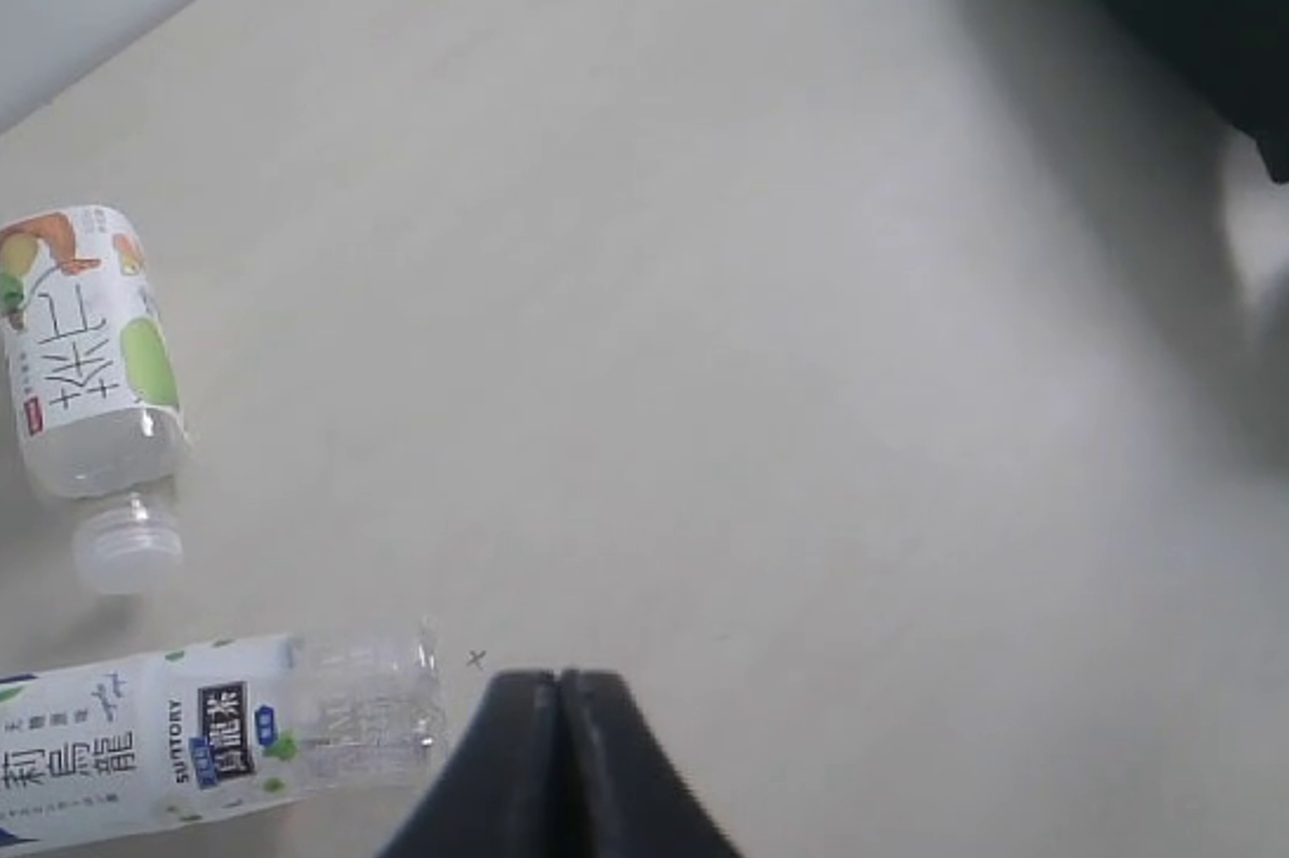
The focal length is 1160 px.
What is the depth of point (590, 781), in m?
0.093
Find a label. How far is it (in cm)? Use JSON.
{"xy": [86, 352], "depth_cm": 47.8}
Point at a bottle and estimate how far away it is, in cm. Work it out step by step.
Location: (217, 729)
Edges: (131, 658), (160, 828)
Apparent span = sqrt((160 - 131)**2 + (828 - 658)**2) = 172 px
Actual span ~ 6.0 cm
Depth = focal length * actual span / apparent span = 1160 * 6.0 / 172 = 40.5 cm
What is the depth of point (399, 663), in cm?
41.6
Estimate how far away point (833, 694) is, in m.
0.481
